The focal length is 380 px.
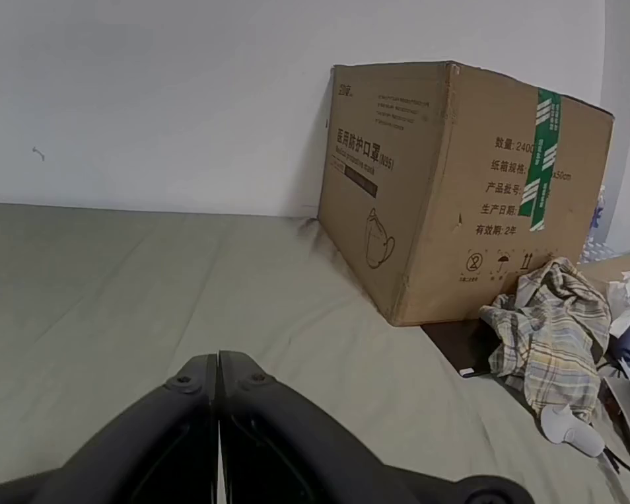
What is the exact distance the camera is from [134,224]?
95.7 centimetres

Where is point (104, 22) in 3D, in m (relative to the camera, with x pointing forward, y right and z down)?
(0.805, -0.575, -0.648)

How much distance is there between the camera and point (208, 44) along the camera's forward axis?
92.4 cm

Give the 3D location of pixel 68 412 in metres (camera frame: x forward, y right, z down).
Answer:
(0.390, -0.301, 0.224)

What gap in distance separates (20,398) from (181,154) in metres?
0.841

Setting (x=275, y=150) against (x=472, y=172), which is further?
(x=275, y=150)

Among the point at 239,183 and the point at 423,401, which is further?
the point at 239,183

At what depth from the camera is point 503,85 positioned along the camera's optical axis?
582 mm

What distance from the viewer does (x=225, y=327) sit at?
63.8 centimetres

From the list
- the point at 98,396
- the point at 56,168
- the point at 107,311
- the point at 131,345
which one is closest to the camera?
the point at 98,396

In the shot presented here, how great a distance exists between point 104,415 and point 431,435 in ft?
1.449

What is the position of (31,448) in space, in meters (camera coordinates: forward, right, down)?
(0.323, -0.313, 0.254)

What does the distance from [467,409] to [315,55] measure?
0.980m

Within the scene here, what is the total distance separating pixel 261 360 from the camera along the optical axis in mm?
581

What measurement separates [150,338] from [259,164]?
70.4cm

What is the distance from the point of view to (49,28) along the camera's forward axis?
75.4 cm

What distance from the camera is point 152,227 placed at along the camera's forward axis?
0.958 metres

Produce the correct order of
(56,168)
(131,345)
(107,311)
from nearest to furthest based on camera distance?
1. (131,345)
2. (107,311)
3. (56,168)

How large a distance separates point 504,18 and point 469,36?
0.199 metres

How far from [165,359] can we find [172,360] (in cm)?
1.1

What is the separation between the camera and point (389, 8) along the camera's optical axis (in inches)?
39.87

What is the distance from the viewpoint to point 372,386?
0.574 meters

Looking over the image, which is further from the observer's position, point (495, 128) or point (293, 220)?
point (293, 220)
